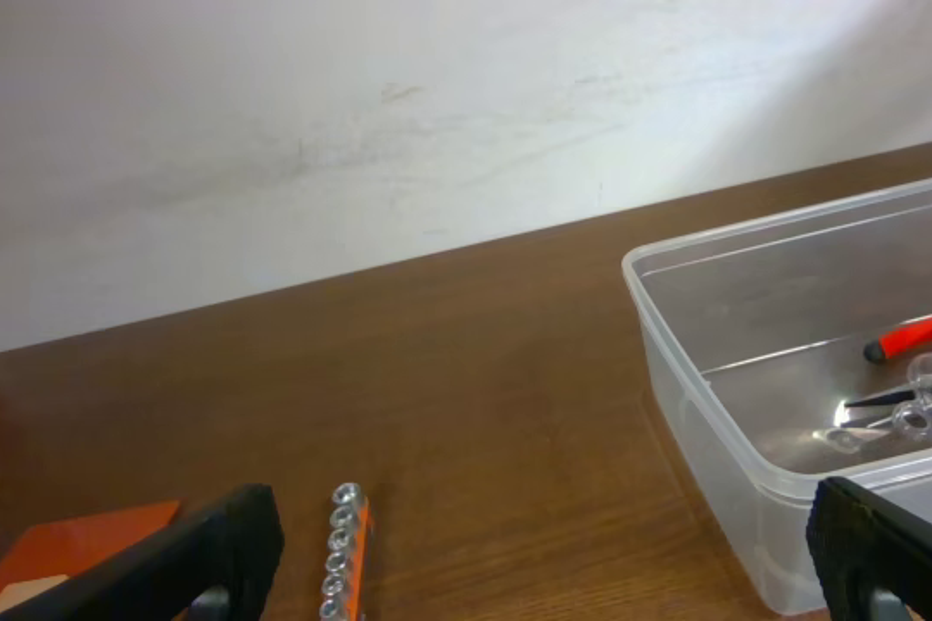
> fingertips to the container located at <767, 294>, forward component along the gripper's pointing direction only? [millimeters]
248
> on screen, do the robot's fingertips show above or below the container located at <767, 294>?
below
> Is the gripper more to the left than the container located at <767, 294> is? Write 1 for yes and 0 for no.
1
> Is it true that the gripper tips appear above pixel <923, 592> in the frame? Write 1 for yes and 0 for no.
1
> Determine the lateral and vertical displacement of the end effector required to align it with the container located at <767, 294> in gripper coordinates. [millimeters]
136 to the right, then 72 down
